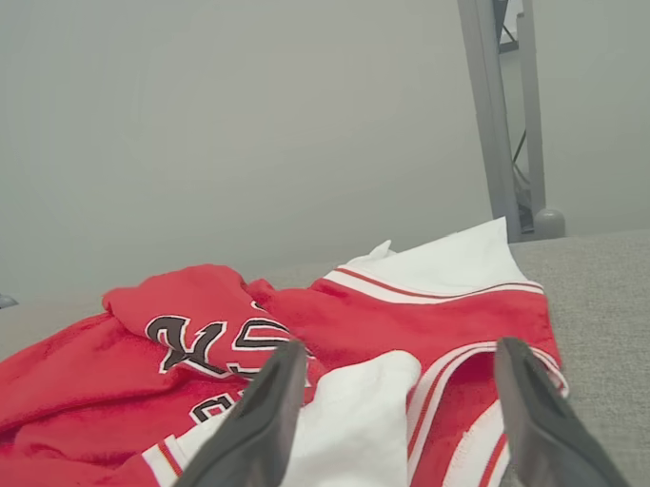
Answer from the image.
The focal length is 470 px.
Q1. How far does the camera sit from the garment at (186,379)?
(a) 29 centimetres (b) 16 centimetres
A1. (a) 29 centimetres

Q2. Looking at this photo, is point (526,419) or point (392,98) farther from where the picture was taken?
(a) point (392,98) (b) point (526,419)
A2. (a) point (392,98)

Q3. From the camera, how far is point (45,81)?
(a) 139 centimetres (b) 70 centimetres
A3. (b) 70 centimetres

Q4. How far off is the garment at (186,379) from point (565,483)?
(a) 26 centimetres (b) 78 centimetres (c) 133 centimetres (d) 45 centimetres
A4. (a) 26 centimetres

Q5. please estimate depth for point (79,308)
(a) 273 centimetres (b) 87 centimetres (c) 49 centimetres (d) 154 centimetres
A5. (c) 49 centimetres

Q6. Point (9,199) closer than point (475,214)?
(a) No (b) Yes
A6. (a) No

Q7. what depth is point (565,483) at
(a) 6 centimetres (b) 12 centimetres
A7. (a) 6 centimetres

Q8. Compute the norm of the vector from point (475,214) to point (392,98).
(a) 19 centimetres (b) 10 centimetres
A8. (a) 19 centimetres

